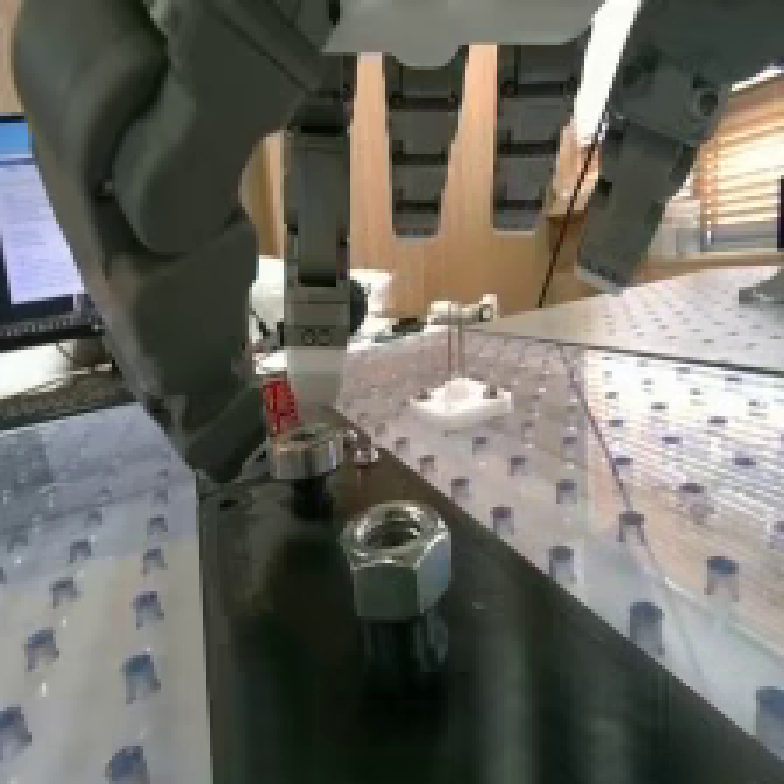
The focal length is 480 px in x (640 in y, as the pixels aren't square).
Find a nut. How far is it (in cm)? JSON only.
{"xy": [397, 558], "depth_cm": 8.0}
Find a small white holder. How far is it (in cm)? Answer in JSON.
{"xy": [460, 404], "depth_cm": 22.2}
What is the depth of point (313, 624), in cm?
9.9
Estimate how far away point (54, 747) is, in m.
0.09
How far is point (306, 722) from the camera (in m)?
0.08
